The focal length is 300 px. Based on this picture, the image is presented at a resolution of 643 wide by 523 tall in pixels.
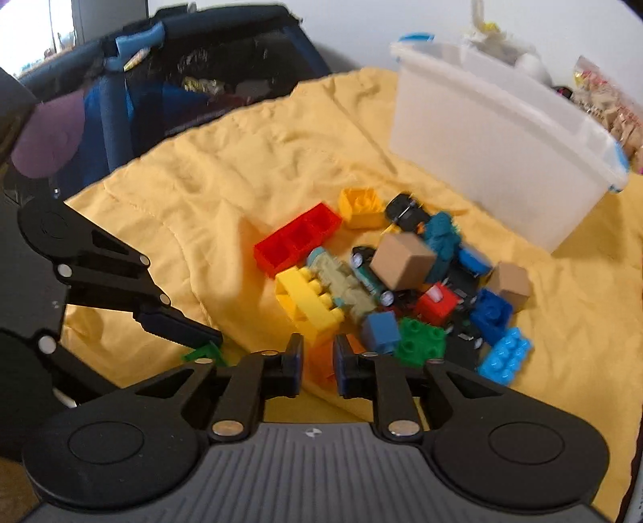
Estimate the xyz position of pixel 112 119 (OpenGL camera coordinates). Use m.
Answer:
(-0.295, 0.215, -0.311)

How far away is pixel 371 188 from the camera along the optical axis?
0.824 feet

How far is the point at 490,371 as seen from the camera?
161mm

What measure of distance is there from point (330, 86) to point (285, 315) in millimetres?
371

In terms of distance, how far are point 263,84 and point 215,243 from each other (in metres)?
0.847

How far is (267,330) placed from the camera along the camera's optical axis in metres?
0.186

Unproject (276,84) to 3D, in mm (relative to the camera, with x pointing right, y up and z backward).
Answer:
(-138, 602, -829)

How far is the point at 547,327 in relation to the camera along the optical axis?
0.196 meters

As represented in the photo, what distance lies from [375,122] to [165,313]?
0.350m

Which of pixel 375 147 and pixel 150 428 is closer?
pixel 150 428

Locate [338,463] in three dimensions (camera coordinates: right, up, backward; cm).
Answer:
(0.3, -3.4, -4.5)

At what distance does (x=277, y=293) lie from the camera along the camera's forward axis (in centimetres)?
19.8

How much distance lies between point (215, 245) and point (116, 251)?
87mm

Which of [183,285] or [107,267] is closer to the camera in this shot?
[107,267]

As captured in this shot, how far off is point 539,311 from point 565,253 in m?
0.124

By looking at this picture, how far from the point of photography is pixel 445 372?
0.083 meters

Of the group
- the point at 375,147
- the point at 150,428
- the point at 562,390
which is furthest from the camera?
the point at 375,147

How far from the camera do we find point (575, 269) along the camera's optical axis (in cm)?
24.7

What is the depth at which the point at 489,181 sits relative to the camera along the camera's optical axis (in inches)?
10.14

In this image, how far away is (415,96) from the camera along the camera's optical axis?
0.257 meters

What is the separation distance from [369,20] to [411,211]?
827 mm

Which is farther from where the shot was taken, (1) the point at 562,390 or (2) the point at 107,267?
(1) the point at 562,390

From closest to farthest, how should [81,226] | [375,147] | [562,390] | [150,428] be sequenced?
[150,428] < [81,226] < [562,390] < [375,147]
